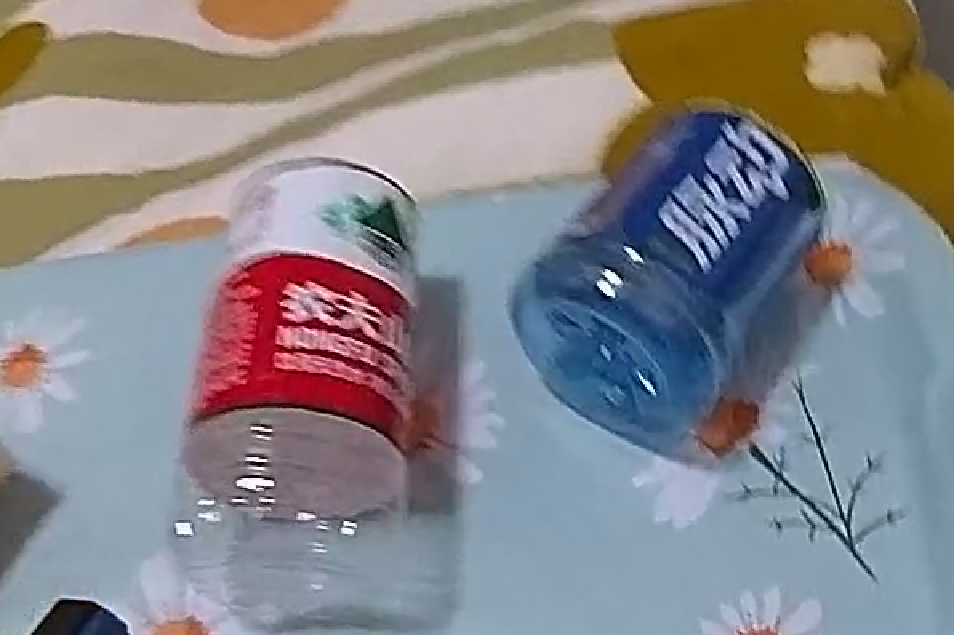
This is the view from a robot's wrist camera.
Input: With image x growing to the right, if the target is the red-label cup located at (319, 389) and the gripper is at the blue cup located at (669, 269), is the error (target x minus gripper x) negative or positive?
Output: negative
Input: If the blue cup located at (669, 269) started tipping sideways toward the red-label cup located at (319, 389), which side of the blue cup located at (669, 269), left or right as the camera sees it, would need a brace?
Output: left
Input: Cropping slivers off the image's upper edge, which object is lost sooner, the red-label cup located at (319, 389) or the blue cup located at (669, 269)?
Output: the blue cup
